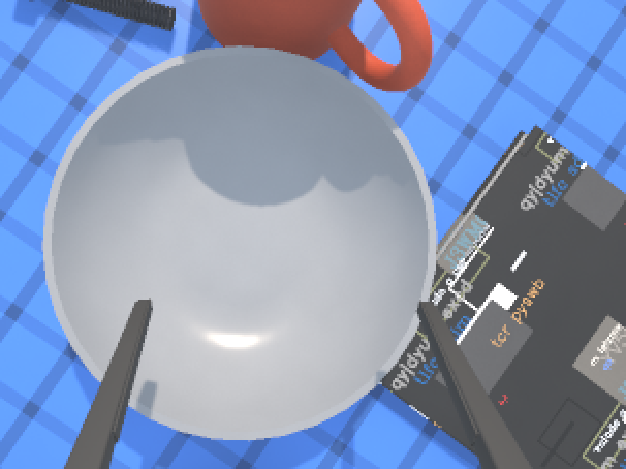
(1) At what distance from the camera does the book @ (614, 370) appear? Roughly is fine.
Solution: About 9 in from the camera.
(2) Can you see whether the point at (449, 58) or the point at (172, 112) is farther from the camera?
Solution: Farther: the point at (449, 58)
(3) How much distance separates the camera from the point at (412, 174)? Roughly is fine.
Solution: The depth is 7 in.
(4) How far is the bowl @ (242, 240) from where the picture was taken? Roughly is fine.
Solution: Its depth is about 8 in.
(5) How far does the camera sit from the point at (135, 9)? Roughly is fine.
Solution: Looks like 7 in.
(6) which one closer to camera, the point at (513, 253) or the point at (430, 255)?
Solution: The point at (430, 255) is closest.
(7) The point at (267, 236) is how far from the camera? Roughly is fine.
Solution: 8 in, roughly.
